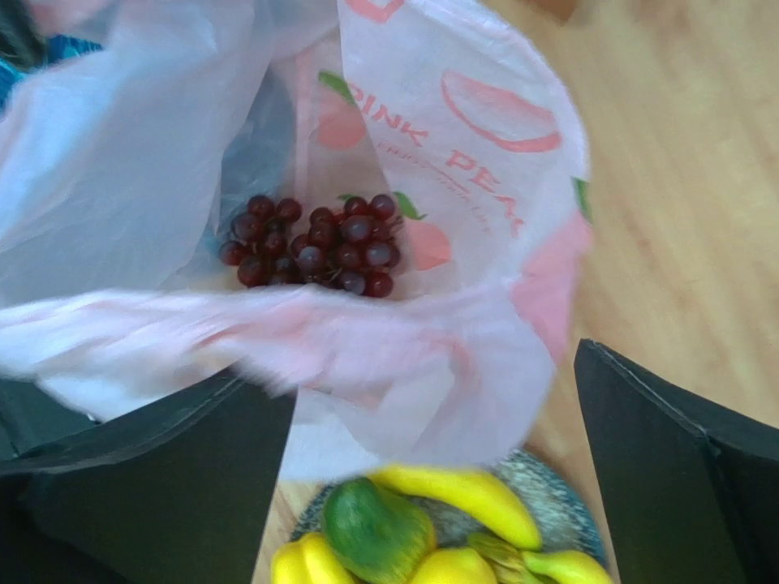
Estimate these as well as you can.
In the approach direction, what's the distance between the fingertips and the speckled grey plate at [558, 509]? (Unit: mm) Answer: About 54 millimetres.
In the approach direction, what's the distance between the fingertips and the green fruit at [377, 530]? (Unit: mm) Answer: About 18 millimetres.
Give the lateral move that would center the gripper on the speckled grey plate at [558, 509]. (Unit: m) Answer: Maybe 0.101 metres to the right.
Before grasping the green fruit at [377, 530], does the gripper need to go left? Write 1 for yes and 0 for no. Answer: 1
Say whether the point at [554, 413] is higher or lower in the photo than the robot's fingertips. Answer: The point at [554, 413] is lower in the photo.
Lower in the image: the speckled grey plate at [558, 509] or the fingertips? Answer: The speckled grey plate at [558, 509] is lower in the image.
